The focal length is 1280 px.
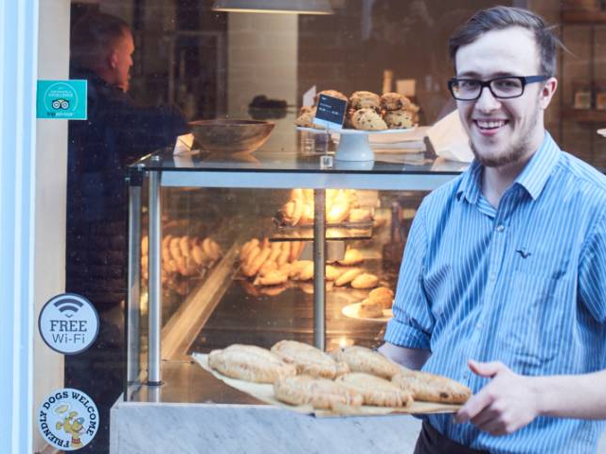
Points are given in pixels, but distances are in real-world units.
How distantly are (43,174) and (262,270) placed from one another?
69 cm

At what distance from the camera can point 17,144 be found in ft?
11.4

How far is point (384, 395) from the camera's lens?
2.21 meters

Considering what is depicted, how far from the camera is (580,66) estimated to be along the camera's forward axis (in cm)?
400

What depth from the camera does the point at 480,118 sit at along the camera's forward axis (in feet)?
7.52

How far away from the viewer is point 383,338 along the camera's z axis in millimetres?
3704

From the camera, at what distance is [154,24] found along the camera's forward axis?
3.65 m

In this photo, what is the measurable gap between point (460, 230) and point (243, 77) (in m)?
1.55

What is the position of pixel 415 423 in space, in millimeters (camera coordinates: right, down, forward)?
(300, 525, 3422)

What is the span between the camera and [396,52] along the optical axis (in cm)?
381

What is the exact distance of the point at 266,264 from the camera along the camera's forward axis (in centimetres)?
374

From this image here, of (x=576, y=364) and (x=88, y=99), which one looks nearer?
(x=576, y=364)

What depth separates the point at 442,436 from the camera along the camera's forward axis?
2.35 m

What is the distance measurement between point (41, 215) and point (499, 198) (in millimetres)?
1616

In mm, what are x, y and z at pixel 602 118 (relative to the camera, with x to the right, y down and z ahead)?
(886, -320, 3780)

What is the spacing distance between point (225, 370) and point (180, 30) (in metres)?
1.52

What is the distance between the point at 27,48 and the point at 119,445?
110cm

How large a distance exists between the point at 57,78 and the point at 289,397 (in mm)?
1617

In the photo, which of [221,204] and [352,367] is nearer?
[352,367]

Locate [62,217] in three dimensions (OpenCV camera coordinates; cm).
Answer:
(-67, -3, 358)
